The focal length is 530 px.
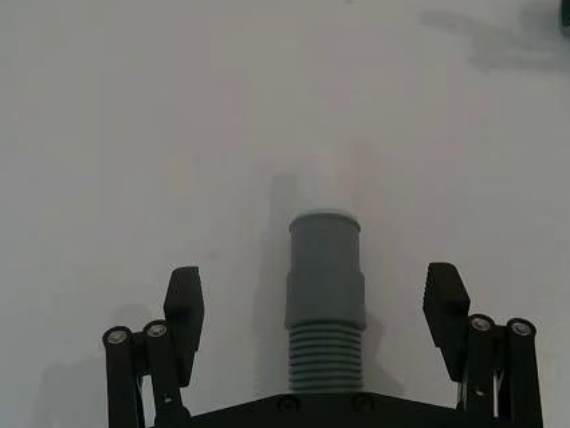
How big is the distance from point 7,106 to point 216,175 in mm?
98

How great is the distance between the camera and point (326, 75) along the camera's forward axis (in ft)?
0.819

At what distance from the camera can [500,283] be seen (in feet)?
0.697

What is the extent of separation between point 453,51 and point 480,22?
0.028m

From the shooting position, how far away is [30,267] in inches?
8.03

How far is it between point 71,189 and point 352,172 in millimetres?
118

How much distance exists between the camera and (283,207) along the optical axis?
21.9cm

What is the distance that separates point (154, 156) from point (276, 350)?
97 millimetres

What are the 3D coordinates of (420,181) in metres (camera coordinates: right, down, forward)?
(0.059, -0.014, 0.230)

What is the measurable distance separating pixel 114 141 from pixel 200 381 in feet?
0.355

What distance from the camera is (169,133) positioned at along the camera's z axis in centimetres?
23.2

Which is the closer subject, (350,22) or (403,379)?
(403,379)

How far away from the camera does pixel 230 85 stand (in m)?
0.244

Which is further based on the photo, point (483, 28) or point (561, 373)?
point (483, 28)

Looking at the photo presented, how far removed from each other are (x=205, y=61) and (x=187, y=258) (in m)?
0.098

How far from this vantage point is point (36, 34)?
0.250 m

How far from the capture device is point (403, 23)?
0.269 m

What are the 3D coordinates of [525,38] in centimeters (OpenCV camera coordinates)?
(12.6, -9.2, 27.5)

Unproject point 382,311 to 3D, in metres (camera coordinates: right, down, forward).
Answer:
(0.038, 0.038, 0.203)

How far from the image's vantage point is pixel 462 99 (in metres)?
0.252
